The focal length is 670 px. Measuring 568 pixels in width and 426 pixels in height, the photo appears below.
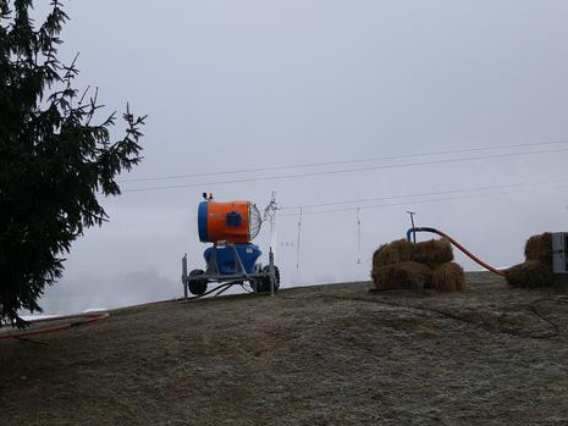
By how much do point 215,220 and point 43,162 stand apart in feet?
22.1

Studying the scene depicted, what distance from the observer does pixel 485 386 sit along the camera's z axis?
732 cm

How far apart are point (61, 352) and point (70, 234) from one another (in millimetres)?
2205

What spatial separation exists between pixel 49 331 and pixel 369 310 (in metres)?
5.63

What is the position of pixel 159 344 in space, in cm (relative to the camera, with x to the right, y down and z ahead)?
(-176, 187, 950)

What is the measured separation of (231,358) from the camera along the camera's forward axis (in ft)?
28.5

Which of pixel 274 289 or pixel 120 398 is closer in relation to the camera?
pixel 120 398

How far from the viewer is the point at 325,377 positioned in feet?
25.7

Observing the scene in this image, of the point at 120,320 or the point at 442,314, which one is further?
the point at 120,320

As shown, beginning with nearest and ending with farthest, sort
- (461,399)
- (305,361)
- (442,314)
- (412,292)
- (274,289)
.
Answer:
(461,399) < (305,361) < (442,314) < (412,292) < (274,289)

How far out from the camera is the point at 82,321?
12766 millimetres

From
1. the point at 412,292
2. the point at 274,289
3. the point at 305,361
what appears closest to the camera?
the point at 305,361

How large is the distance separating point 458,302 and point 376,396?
3.78m

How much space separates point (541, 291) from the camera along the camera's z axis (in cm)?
1134

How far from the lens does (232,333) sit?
31.7ft

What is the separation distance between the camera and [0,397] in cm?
810

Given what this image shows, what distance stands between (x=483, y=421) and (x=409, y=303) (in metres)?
4.38

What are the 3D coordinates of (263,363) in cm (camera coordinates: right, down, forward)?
(-26, 188, 841)

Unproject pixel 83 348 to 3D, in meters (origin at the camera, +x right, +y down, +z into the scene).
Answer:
(-2.96, 2.00, 9.89)

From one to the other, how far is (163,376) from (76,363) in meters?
1.62

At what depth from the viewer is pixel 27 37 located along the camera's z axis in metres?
9.57

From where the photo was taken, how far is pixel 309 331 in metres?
9.41
